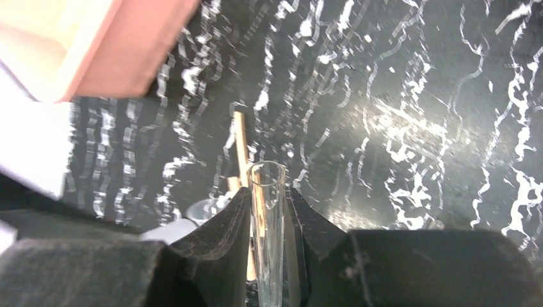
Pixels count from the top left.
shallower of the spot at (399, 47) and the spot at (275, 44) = spot at (399, 47)
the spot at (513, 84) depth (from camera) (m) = 0.291
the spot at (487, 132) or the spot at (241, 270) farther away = spot at (487, 132)
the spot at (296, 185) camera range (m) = 0.379
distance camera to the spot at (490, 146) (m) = 0.301
